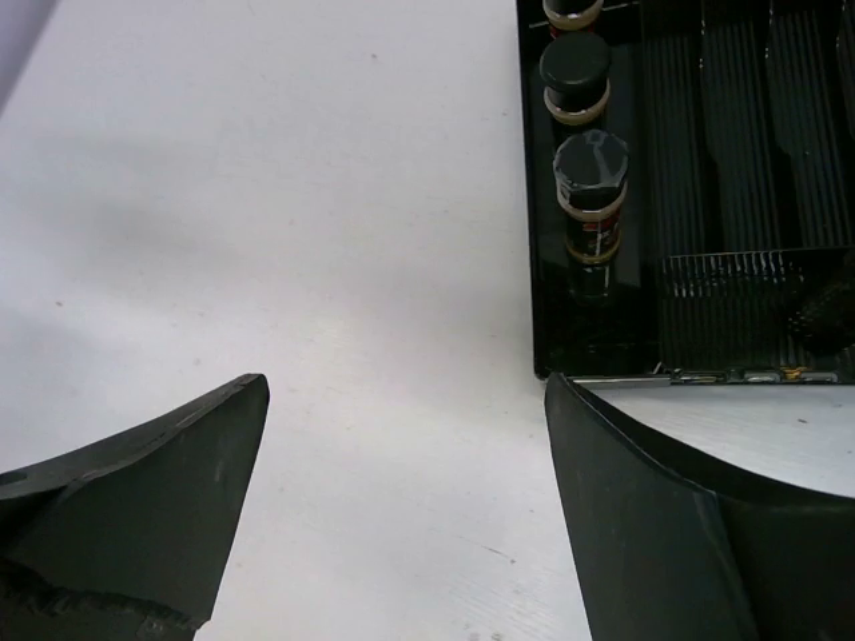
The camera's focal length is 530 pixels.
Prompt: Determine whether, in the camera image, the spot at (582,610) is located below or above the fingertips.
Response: In the camera image, the spot at (582,610) is below the fingertips.

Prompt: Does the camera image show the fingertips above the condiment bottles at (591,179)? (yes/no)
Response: No.

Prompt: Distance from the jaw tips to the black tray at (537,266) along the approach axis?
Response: 19.9 centimeters from the fingertips.

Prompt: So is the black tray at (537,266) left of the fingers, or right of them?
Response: The black tray at (537,266)? right.

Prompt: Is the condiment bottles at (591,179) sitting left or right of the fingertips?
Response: I'd say right.

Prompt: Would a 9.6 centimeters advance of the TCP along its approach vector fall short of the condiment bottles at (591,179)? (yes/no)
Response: Yes.

